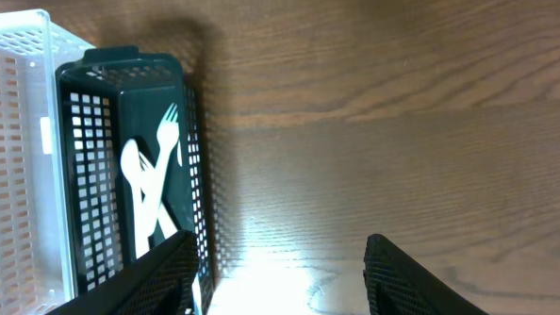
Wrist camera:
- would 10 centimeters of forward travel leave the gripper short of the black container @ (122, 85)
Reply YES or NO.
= YES
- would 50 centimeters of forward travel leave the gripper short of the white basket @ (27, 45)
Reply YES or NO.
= NO
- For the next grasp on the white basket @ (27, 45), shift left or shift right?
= left
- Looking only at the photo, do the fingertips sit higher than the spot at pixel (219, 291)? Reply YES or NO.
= YES
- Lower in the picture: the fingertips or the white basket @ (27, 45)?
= the fingertips
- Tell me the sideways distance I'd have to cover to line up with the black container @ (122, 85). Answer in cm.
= 18.3 to the left
